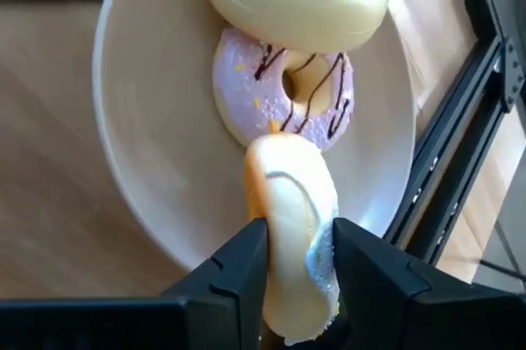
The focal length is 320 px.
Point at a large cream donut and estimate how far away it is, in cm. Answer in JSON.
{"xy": [297, 15], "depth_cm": 12.2}
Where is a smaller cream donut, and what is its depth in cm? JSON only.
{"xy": [288, 210], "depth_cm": 10.2}
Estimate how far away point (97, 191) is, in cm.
13.7
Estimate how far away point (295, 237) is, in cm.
10.0
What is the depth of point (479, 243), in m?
0.32
